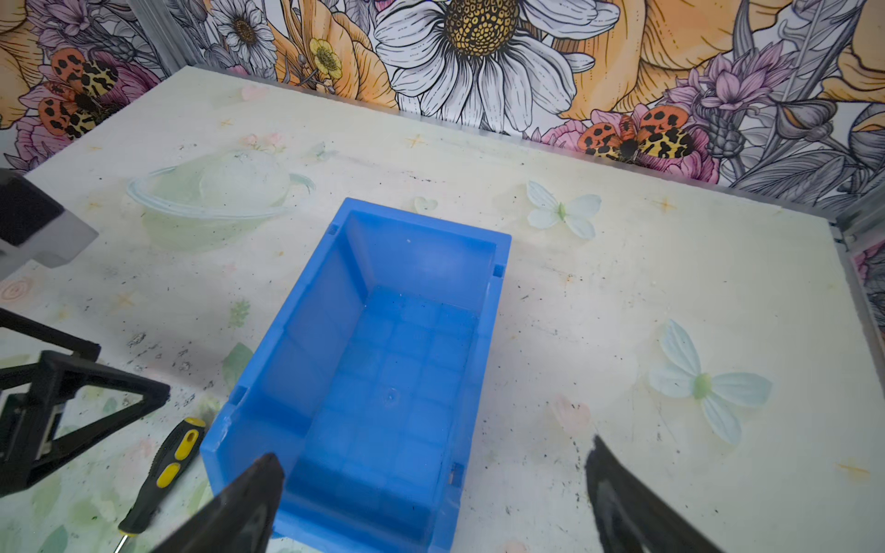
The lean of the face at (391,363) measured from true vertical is 88°.
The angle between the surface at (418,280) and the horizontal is 88°.
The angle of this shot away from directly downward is 34°.
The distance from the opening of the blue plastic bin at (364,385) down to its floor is 111 millimeters.
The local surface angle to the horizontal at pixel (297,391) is 89°.
